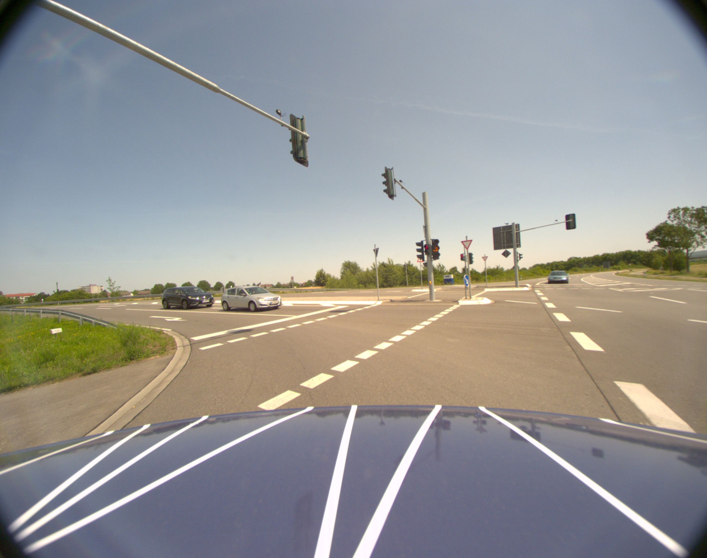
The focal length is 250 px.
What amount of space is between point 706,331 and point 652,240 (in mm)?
72539

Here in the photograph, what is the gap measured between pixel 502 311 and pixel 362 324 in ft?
19.6

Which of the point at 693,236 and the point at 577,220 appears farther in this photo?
the point at 693,236

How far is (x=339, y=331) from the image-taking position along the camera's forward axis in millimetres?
7887

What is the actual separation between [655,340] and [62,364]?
1396 centimetres

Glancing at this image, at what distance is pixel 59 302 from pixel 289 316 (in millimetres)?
55632

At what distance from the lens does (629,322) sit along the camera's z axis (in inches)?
295

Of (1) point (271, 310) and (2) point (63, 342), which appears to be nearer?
(2) point (63, 342)

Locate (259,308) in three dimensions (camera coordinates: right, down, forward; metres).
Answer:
(-5.15, 1.42, 13.37)

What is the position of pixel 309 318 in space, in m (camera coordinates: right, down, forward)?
(-2.04, 1.63, 11.06)

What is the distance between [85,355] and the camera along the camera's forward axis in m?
6.62

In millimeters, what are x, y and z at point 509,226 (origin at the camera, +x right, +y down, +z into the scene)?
(14864, -5315, 23819)

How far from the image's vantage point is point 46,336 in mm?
11148

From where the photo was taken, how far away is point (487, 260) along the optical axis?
83.5ft

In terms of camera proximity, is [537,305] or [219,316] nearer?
[537,305]

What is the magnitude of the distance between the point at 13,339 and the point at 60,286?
55.0 metres

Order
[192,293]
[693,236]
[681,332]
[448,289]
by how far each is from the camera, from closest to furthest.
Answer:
[681,332]
[192,293]
[448,289]
[693,236]

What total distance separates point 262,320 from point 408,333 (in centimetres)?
689

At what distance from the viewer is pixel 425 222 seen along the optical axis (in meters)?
13.5

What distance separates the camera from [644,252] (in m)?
76.2

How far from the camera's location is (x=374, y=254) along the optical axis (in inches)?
574

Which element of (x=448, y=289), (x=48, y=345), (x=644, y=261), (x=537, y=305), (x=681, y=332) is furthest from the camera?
(x=644, y=261)

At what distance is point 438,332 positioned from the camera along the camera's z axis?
23.8 ft
